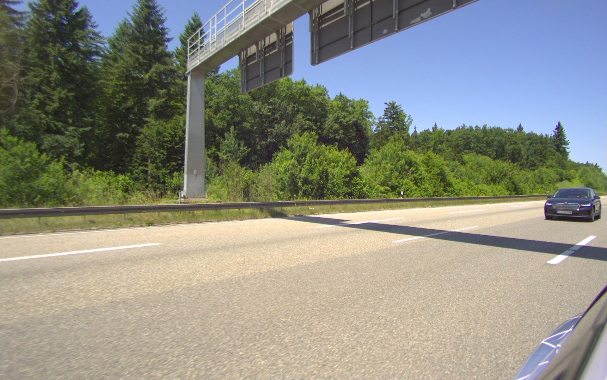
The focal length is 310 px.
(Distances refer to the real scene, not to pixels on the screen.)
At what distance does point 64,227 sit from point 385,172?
26.0 metres

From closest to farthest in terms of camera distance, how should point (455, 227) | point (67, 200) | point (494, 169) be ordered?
point (455, 227) → point (67, 200) → point (494, 169)

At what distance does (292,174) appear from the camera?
24216 millimetres

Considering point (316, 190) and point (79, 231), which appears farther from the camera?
point (316, 190)

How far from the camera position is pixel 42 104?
31.7 meters

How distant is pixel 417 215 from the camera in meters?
17.5

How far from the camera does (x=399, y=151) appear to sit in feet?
109

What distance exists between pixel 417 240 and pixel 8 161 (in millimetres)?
18146

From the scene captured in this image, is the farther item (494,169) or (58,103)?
(494,169)

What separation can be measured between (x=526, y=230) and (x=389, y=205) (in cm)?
1220

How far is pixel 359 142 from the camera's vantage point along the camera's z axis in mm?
63146

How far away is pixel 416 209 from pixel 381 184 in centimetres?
954

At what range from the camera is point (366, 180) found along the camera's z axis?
2784cm

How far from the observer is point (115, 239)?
9.14m

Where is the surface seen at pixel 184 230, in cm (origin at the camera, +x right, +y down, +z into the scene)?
(-403, 150, 1101)

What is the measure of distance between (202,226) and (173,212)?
8.87 ft

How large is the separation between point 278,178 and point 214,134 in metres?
27.3

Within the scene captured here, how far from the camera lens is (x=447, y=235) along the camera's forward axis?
9997 mm

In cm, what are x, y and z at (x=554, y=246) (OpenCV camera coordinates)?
(659, 150, 812)

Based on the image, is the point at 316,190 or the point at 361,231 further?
the point at 316,190

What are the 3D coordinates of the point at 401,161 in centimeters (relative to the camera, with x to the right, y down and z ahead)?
(1068, -251, 3290)

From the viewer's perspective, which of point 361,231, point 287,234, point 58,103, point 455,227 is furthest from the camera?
point 58,103

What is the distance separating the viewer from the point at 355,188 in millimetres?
27205
